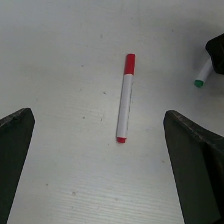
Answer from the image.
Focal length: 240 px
Q1. please estimate depth for the red marker seen at (125,99)
A. 19.7cm B. 32.6cm
A1. B. 32.6cm

Q2. How far does the red marker seen at (125,99) sit to either side of the jaws?
A. 3.1cm to the left B. 3.1cm to the right
A2. B. 3.1cm to the right

